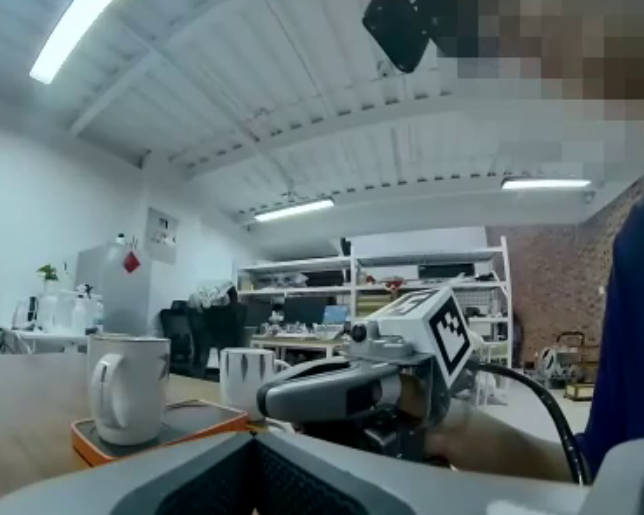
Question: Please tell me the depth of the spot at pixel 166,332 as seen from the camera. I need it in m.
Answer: 2.384

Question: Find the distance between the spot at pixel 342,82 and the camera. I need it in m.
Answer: 2.291

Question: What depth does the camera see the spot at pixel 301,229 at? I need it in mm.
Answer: 4595

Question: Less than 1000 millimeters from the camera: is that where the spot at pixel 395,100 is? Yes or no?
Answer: No.

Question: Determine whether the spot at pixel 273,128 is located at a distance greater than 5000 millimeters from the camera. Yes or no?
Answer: No.

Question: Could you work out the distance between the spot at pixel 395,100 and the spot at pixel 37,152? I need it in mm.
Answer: 3418

